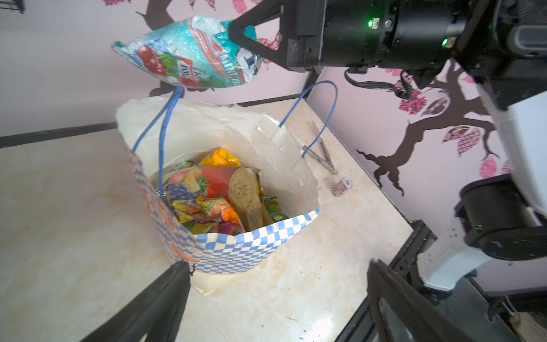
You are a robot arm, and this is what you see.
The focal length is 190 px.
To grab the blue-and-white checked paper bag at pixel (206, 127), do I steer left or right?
Left!
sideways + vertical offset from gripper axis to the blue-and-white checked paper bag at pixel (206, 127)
It's 14.8 cm left and 3.1 cm down in the gripper's frame.
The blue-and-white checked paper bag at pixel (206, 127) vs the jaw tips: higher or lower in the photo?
The blue-and-white checked paper bag at pixel (206, 127) is higher in the photo.
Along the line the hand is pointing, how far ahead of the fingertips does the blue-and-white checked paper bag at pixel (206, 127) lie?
I'd say 33.2 cm.
